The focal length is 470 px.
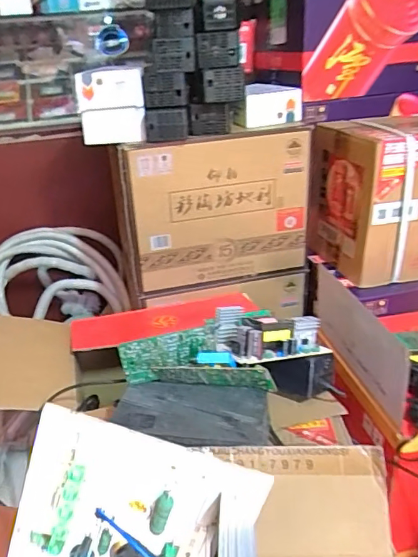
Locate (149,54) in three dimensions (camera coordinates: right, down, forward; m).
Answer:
(-0.181, -0.684, 1.419)

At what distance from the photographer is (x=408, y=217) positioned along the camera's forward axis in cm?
90.2

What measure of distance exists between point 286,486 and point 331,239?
627mm

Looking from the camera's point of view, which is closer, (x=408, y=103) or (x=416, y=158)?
(x=416, y=158)

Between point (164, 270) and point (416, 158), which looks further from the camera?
point (164, 270)

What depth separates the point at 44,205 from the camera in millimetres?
1292

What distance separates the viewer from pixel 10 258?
1.23m

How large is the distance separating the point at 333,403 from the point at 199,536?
58.4 centimetres

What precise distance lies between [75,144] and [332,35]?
2.197ft

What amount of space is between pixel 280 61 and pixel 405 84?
272 mm

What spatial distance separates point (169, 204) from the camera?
0.94 metres

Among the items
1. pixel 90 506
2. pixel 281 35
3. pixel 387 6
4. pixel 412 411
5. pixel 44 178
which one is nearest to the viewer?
pixel 90 506

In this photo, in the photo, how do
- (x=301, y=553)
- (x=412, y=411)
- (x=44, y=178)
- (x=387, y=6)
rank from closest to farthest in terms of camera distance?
(x=301, y=553) → (x=412, y=411) → (x=387, y=6) → (x=44, y=178)

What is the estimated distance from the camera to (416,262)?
3.128 feet

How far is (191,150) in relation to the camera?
0.90 meters

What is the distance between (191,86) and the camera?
858 millimetres

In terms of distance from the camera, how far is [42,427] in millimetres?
144

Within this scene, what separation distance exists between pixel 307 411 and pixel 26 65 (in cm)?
128.5

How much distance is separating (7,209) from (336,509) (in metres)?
1.11

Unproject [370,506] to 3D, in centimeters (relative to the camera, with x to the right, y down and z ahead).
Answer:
(17.0, 24.0, 52.1)

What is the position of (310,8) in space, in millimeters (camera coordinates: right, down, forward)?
(241, -649, 1136)

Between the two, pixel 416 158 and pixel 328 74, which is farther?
pixel 328 74

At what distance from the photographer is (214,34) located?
2.738ft
